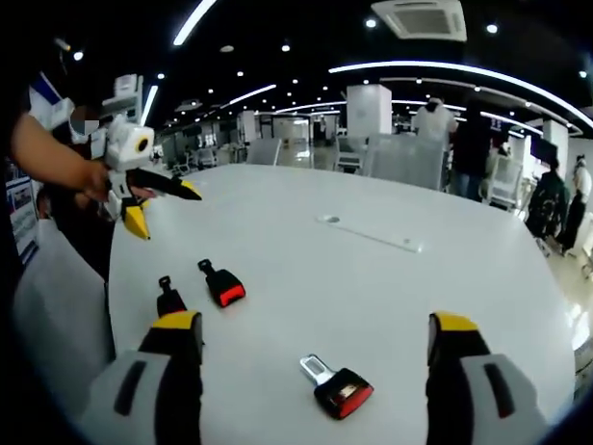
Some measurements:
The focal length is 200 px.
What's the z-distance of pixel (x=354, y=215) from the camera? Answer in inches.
It's about 23.9 in away.
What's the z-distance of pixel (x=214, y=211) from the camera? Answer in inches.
It's about 27.3 in away.
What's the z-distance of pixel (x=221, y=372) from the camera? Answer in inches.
It's about 7.5 in away.
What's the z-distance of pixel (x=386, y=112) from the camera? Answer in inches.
It's about 177.9 in away.
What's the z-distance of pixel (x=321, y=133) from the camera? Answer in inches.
It's about 235.3 in away.
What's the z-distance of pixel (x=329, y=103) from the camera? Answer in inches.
It's about 228.9 in away.
